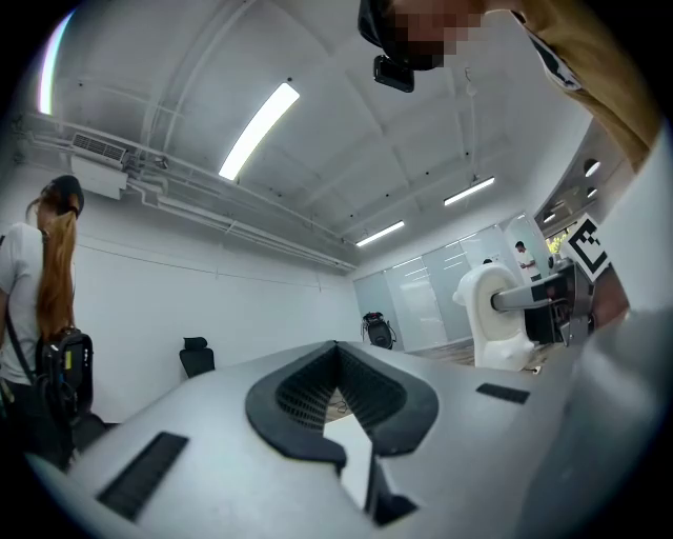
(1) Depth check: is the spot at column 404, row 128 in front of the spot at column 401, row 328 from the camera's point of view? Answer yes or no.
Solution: yes
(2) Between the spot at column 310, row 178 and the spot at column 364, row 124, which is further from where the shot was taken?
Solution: the spot at column 310, row 178
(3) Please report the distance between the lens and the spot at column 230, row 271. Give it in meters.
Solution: roughly 2.40m
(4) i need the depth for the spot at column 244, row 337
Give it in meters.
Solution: roughly 2.21m
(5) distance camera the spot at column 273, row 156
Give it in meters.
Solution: roughly 2.21m
